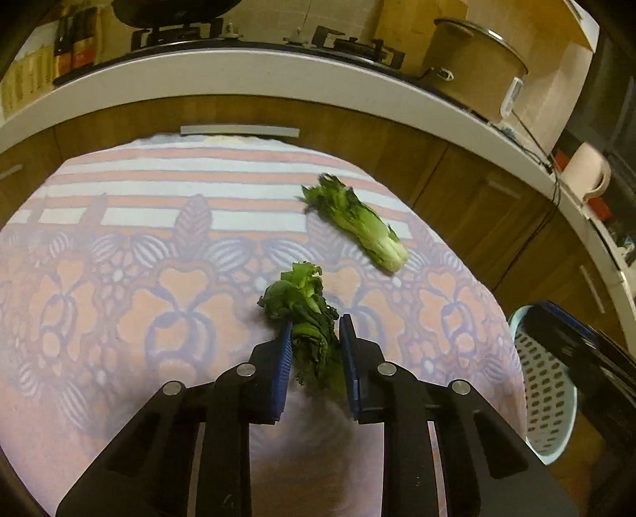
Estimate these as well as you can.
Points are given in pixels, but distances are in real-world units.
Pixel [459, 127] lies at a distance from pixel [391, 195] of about 17 cm.
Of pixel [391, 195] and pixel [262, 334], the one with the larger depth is pixel [391, 195].
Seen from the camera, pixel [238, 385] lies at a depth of 7 cm.
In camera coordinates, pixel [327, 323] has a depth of 12 cm.
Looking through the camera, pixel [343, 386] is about 11 cm away.
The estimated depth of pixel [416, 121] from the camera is 26 cm.
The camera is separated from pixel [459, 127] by 26 cm.
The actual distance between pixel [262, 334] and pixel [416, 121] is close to 30 cm.
